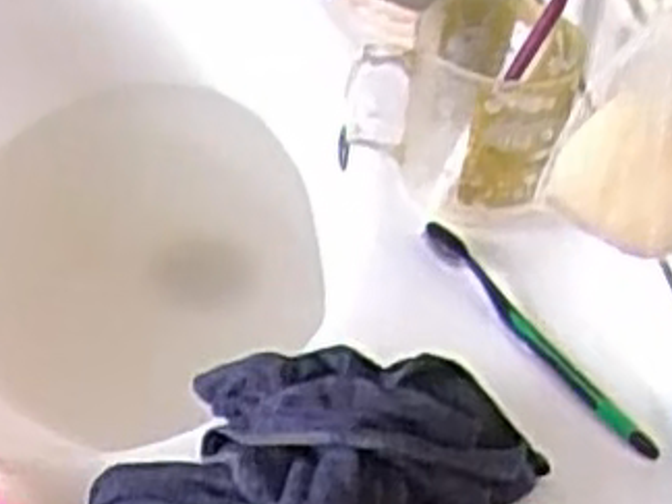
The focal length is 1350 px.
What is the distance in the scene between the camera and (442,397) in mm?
530

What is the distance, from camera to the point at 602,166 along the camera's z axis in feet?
1.68

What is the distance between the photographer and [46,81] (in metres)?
1.00

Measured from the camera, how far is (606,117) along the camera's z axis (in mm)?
503

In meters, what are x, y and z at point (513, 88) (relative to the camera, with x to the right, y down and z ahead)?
(0.087, -0.080, 0.658)

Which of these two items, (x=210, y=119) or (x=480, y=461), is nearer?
(x=480, y=461)

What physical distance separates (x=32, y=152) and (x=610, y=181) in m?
0.60

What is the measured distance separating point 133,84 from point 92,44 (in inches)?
1.57

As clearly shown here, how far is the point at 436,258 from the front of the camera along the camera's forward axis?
697 millimetres

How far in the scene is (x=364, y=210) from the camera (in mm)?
782

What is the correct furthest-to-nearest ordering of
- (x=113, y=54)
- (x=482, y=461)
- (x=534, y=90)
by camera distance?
(x=113, y=54), (x=534, y=90), (x=482, y=461)

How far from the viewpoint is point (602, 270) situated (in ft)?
2.24

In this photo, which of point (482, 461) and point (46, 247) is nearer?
point (482, 461)

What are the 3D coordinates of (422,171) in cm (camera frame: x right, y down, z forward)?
(4.5, -4.2, 70.7)

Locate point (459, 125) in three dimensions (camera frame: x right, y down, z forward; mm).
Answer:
(63, -65, 693)

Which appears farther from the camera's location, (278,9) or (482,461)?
(278,9)

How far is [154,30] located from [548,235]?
1.290 ft

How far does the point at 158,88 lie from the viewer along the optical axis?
3.208 ft

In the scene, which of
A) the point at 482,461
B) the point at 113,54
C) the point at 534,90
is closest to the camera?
the point at 482,461

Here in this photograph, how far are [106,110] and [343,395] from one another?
0.51 meters

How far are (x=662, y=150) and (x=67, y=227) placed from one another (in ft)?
2.04

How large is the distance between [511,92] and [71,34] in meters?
0.43

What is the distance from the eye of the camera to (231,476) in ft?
1.70
